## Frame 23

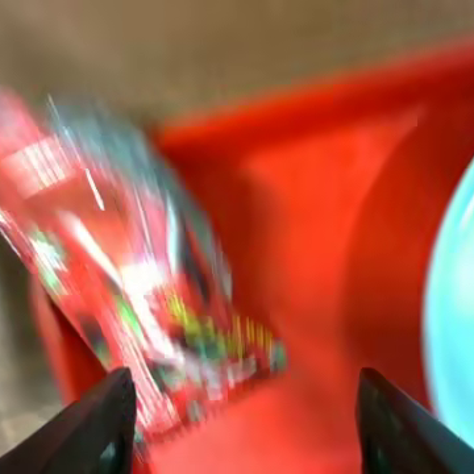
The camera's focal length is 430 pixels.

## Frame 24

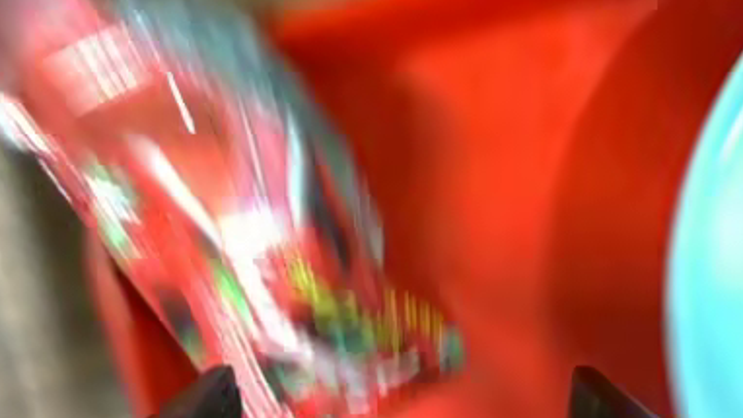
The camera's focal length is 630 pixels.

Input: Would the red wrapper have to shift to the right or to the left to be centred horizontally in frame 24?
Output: right
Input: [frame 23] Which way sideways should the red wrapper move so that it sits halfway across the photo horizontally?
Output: right
